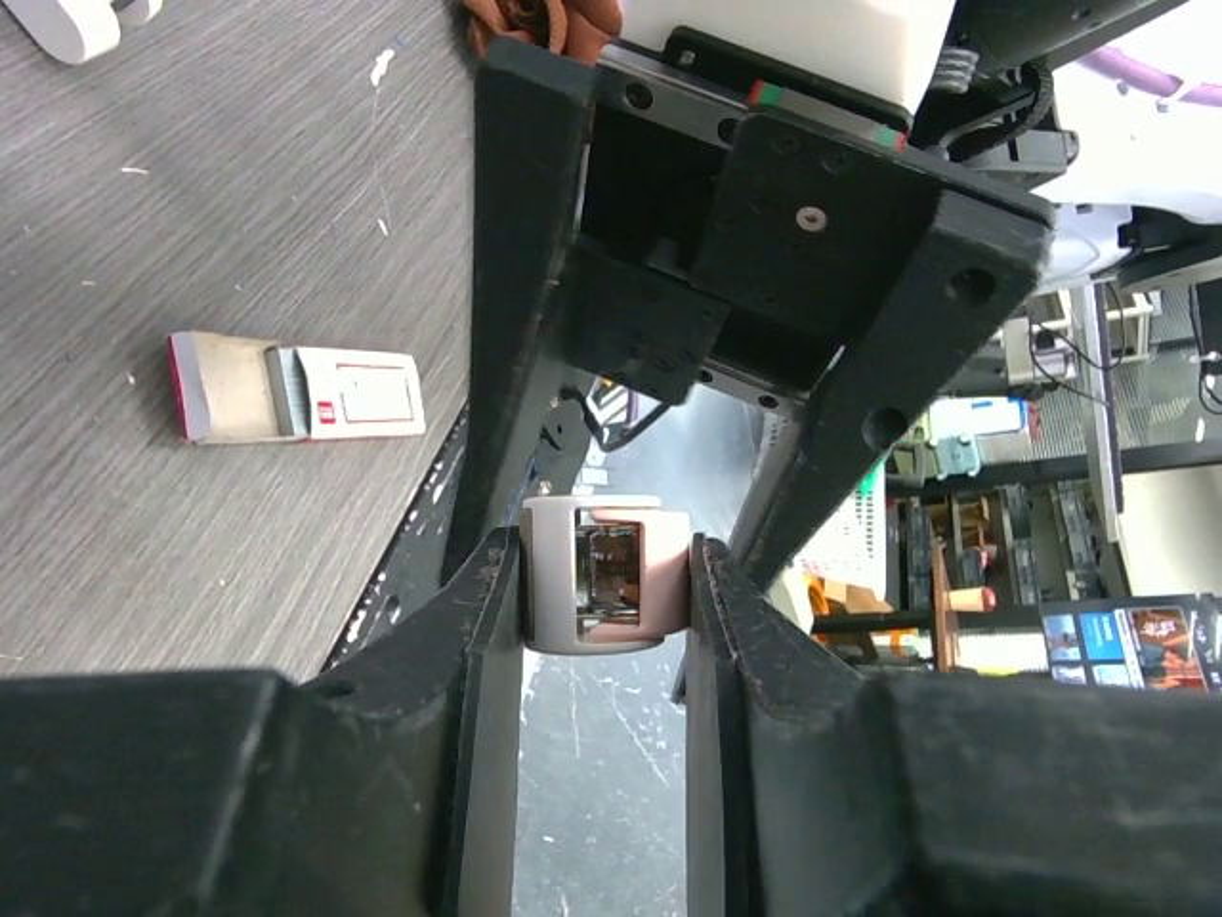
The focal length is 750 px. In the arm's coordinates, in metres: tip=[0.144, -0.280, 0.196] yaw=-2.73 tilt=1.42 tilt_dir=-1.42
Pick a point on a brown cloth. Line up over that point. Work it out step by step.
Brown cloth: at (575, 29)
Where the gripper would land: (99, 618)
Offset right in the image ≈ 0.160 m
Offset up in the image ≈ 0.402 m
Image right, in the arm's axes = (cos(yaw), sin(yaw)) = (cos(-2.73), sin(-2.73)) = (-0.916, -0.400)
Image up, in the arm's axes = (-sin(yaw), cos(yaw)) = (0.400, -0.916)
Move = offset right · image right + offset up · image up = 0.160 · (-0.916, -0.400) + 0.402 · (0.400, -0.916) = (0.014, -0.432) m
Target = tip + move = (0.144, -0.280) + (0.014, -0.432) = (0.158, -0.712) m
Length of the move = √(0.014² + (-0.432)²) = 0.432 m
Lined up to begin with (within 0.02 m)? 0.432 ≥ 0.02, so no
